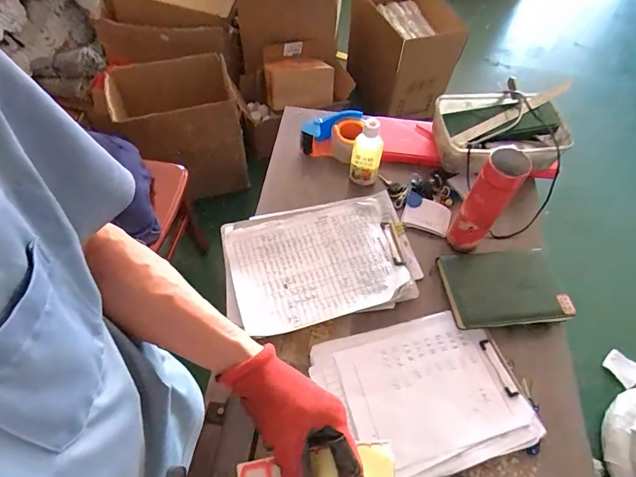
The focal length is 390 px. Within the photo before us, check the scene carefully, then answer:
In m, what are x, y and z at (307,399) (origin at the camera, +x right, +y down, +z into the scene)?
(-0.010, 0.147, 0.354)

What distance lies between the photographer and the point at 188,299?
1.254 ft

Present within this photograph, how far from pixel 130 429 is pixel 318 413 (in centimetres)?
15.4

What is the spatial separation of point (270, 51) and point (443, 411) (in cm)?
156.5

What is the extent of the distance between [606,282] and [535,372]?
4.876 feet

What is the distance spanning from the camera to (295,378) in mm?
368

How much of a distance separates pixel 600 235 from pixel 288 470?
2.018 metres

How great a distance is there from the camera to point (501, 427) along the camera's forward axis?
57.7 cm

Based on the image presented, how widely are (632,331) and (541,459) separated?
1.468 m

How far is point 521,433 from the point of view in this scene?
0.571m

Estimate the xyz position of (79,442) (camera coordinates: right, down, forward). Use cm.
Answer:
(-15.7, 13.5, 25.8)

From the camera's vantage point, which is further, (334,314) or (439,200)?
(439,200)

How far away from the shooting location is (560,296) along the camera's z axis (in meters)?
0.646

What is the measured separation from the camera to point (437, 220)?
753mm

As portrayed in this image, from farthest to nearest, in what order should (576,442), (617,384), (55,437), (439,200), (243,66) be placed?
1. (243,66)
2. (617,384)
3. (439,200)
4. (576,442)
5. (55,437)

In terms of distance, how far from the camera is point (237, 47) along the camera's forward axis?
1726 mm

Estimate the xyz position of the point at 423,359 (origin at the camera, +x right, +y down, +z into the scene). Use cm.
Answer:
(17.2, 19.7, 63.4)

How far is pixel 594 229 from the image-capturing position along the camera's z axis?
1843 mm

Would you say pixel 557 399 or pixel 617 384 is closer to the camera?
pixel 557 399

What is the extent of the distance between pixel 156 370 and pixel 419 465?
0.391m

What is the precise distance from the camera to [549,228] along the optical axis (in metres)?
1.961

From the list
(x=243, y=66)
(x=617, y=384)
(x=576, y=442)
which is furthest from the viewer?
(x=243, y=66)

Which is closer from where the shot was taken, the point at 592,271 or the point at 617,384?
the point at 617,384
